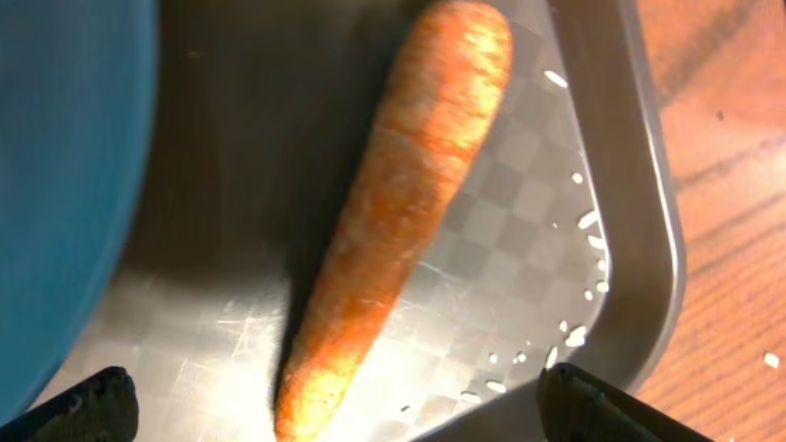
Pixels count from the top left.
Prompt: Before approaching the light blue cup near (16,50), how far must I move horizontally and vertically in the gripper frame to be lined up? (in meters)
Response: Left by 0.08 m, up by 0.06 m

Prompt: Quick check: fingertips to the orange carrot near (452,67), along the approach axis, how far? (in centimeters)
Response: 4 cm

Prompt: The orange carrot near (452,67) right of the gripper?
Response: Yes

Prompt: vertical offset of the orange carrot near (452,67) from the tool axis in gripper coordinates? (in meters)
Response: Up by 0.06 m

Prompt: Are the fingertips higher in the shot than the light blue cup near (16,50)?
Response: No

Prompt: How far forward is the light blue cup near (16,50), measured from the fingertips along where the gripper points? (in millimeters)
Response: 46 mm

